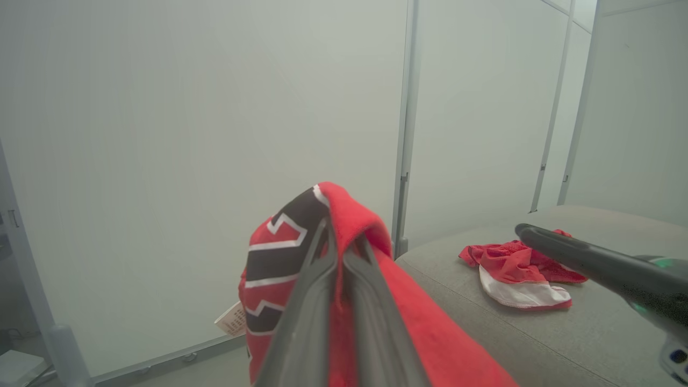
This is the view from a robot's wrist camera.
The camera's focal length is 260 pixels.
Hey, which is nearer the camera, the cushion at [592, 334] or the jersey at [274, 258]?

jersey

For the point at [613, 228] and the point at [352, 224], how much farther from the camera is the first (mm)? A rough figure will do.

665

Range to the point at [84, 192] (mm)? A rough figure will do.

498

Of the two, the point at [351, 112] and the point at [549, 56], which is closest to the camera?

point at [351, 112]

